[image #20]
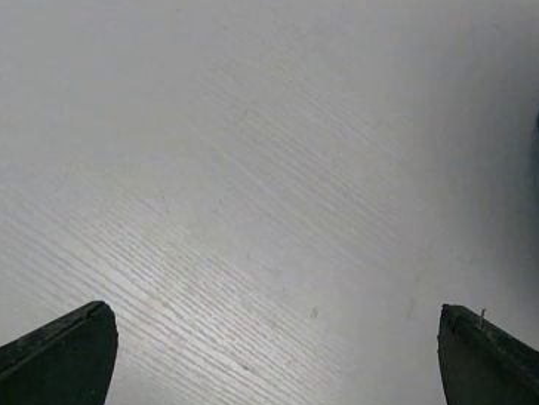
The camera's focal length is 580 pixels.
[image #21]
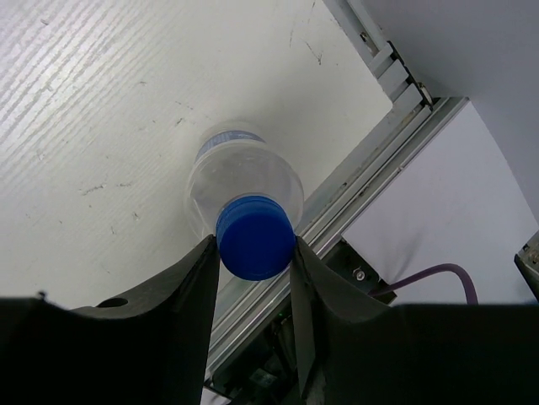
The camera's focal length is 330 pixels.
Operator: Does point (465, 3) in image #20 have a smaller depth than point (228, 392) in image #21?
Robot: no
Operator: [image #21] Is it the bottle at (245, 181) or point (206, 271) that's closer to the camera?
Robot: point (206, 271)
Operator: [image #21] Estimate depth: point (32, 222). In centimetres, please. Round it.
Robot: about 24cm
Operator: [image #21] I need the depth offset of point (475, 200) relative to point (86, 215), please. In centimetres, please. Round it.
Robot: about 12cm
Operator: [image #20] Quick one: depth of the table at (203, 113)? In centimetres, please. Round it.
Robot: about 35cm
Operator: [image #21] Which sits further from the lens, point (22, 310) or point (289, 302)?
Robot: point (289, 302)
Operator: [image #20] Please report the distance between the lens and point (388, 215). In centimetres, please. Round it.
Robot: about 37cm
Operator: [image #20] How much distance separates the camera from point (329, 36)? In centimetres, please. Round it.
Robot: about 39cm
